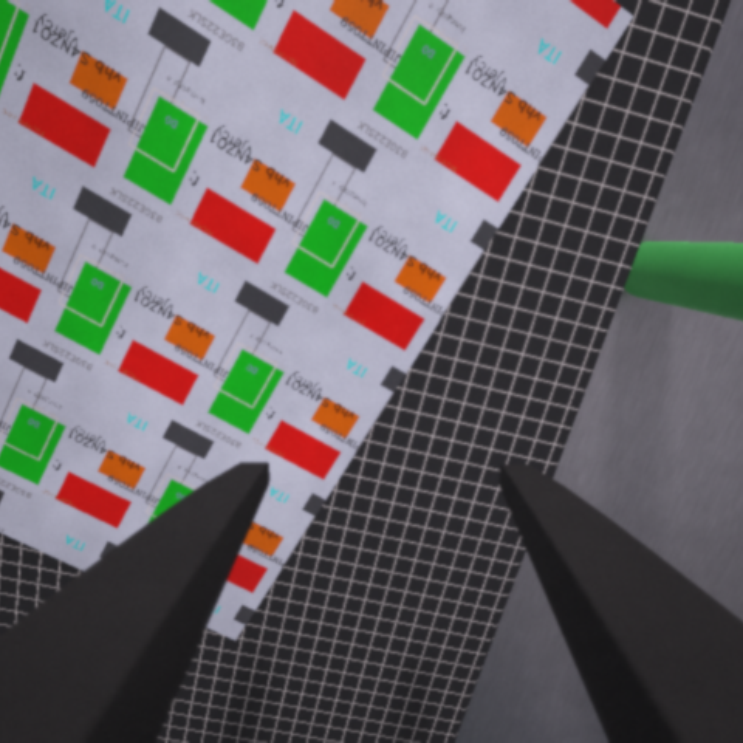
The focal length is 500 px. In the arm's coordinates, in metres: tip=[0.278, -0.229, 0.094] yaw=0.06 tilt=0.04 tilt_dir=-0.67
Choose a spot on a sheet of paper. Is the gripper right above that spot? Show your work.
Sheet of paper: pixel (189, 242)
Going straight down, the gripper lands at: (379, 398)
Error right in the image ≈ -0.071 m
Error up in the image ≈ 0.061 m
Image right, in the arm's axes = (cos(yaw), sin(yaw)) = (cos(0.06), sin(0.06)) = (0.998, 0.060)
Image up, in the arm's axes = (-sin(yaw), cos(yaw)) = (-0.060, 0.998)
Move = error right × image right + error up × image up = -0.071 × (0.998, 0.060) + 0.061 × (-0.060, 0.998) = (-0.075, 0.057) m
Goal = tip + move = (0.278, -0.229) + (-0.075, 0.057) = (0.203, -0.172) m
Distance to move = √((-0.075)² + 0.057²) = 0.094 m
Lined up (within 0.02 m)? 0.094 ≥ 0.02, so no
